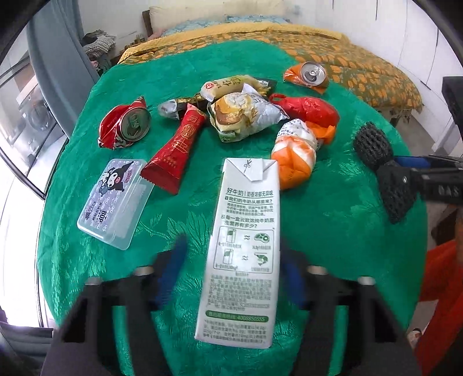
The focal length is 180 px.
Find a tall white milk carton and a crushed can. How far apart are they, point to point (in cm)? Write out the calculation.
Tall white milk carton: pixel (243, 249), depth ~ 8.8 cm
Crushed can: pixel (127, 124), depth ~ 20.5 cm
Offset in the image plane ~ 19.6 cm
Depth offset = 20.5 - 8.8 = 11.7 cm
Distance = sqrt(offset in the image plane**2 + depth offset**2) = sqrt(19.6**2 + 11.7**2) = 22.8 cm
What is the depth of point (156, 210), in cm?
16.5
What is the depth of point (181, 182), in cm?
18.1
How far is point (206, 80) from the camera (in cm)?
32.1
